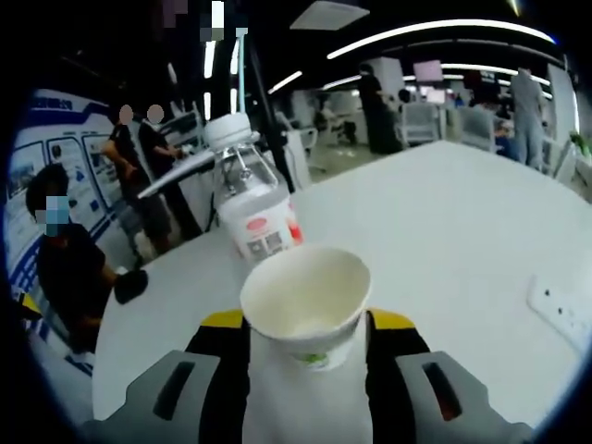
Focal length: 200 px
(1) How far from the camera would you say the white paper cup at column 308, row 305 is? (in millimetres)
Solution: about 127 millimetres
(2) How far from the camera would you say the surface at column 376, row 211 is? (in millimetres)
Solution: about 299 millimetres
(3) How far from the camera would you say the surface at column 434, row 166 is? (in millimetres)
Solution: about 410 millimetres
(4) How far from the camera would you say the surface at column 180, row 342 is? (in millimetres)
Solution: about 162 millimetres
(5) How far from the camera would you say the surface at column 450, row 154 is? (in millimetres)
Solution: about 473 millimetres
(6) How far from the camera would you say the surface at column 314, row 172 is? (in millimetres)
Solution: about 2847 millimetres
